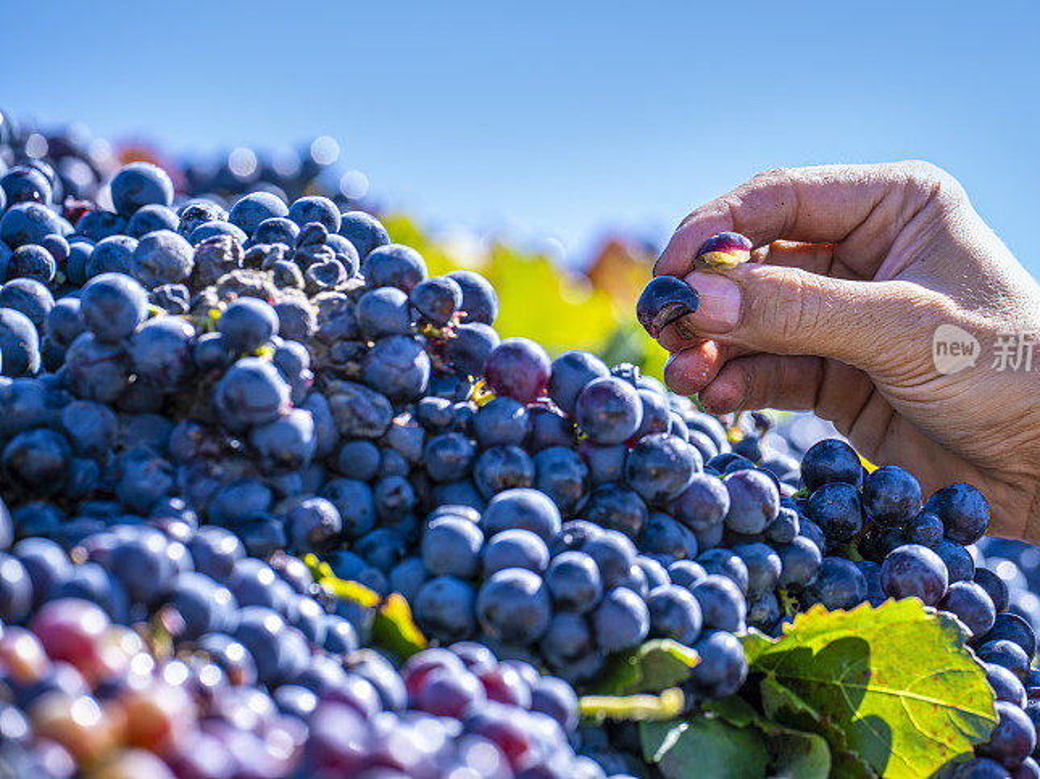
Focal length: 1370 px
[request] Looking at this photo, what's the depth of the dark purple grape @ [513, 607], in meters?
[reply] 0.277 m
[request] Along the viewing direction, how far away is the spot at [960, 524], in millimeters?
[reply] 382 mm
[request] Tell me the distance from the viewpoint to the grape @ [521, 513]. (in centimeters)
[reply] 29.4 cm
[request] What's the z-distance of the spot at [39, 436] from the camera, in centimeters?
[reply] 28.8 cm
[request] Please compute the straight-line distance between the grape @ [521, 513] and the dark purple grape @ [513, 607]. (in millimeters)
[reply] 24 mm
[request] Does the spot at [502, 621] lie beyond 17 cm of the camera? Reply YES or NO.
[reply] YES
